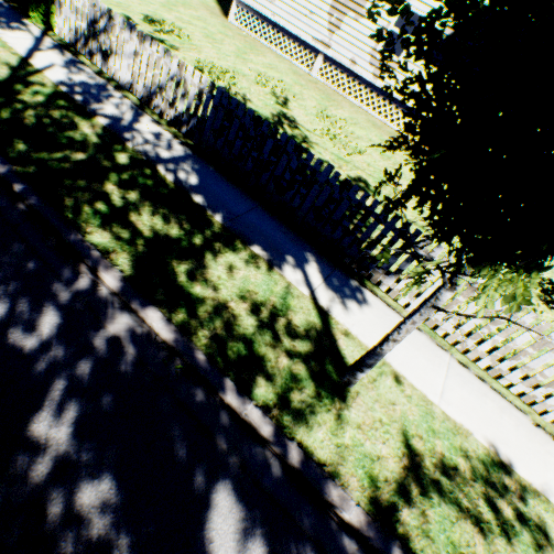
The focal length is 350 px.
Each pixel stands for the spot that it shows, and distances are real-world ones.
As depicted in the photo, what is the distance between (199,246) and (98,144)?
2598 mm

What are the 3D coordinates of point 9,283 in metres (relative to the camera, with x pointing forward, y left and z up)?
(3.55, 2.85, -0.07)

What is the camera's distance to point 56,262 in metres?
3.96

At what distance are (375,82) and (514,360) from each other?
12200mm

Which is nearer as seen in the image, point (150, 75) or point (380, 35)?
point (380, 35)

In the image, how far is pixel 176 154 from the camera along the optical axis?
6.38 metres

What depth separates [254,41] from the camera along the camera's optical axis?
1548 centimetres

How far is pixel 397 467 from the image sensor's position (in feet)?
13.2

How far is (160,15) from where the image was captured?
40.3 ft

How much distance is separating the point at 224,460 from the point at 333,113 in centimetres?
1224

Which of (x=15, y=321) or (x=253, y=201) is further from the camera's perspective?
(x=253, y=201)

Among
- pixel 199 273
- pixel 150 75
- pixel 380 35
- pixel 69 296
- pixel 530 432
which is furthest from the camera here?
pixel 150 75

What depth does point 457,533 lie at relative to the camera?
383 cm

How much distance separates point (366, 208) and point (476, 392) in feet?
10.5

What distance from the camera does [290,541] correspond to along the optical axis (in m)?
3.20

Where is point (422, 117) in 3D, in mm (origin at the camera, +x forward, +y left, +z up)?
(3152, -1266, 1411)

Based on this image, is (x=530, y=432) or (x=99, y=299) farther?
(x=530, y=432)

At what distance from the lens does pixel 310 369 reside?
14.4 ft

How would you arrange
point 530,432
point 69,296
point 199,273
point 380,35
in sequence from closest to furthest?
point 380,35
point 69,296
point 199,273
point 530,432

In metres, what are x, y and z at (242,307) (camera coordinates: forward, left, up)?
(4.59, 0.46, -0.39)

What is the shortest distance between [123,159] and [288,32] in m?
13.0

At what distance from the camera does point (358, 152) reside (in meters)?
10.8

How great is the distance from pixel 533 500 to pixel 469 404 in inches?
46.3
